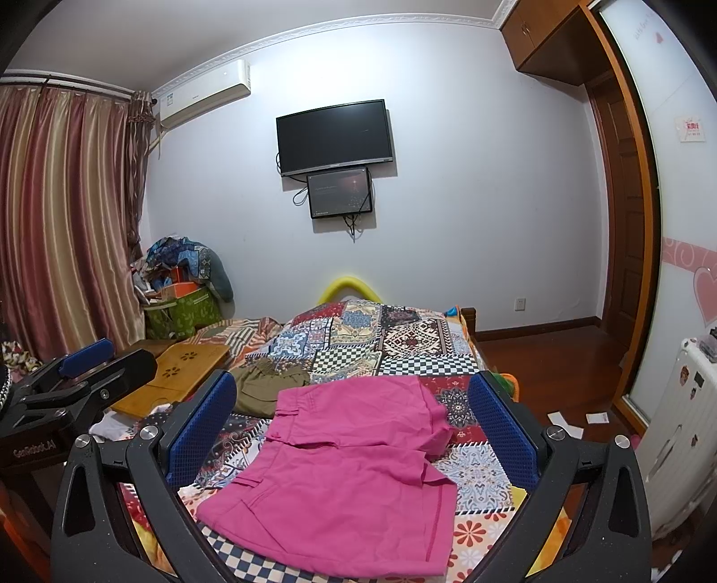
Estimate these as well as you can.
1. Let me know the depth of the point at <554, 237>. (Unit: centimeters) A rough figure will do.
Looks like 158 centimeters.
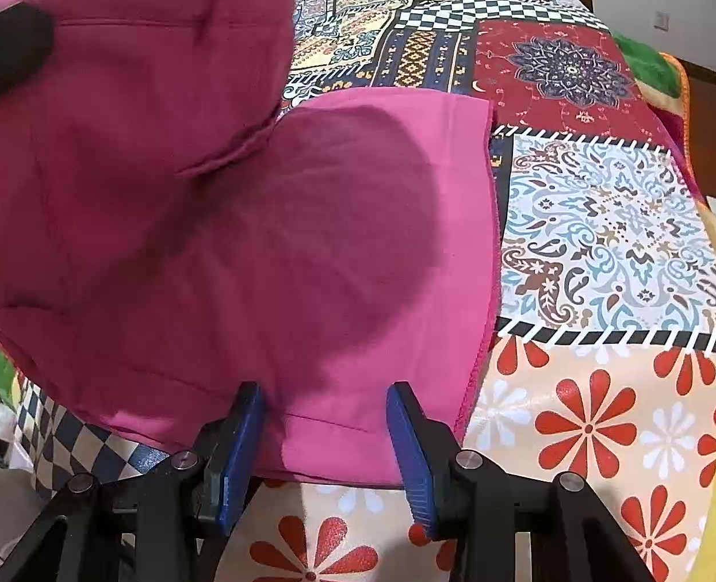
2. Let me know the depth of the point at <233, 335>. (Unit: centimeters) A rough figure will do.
Looks like 12 centimeters.
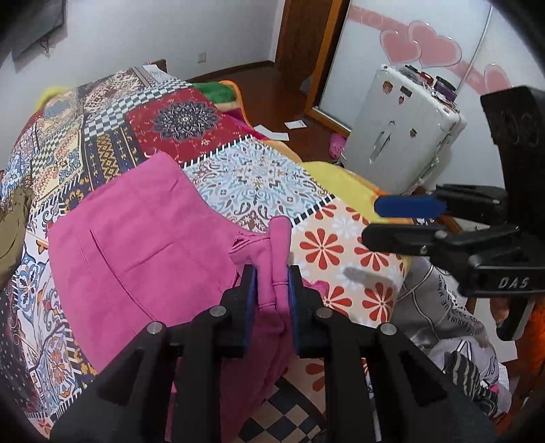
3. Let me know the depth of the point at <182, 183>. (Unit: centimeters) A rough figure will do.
Looks like 16 centimeters.
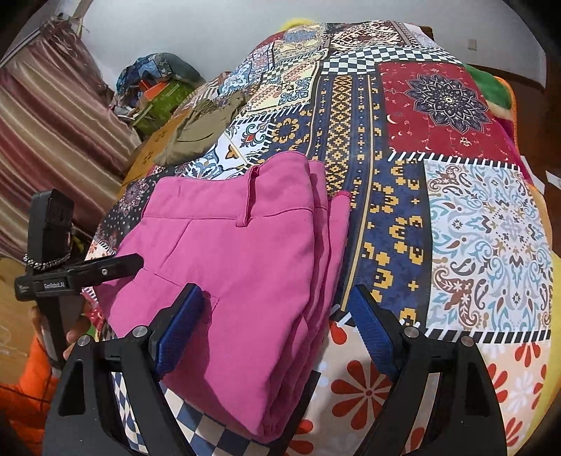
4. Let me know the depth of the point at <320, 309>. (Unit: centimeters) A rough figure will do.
Looks like 10 centimeters.
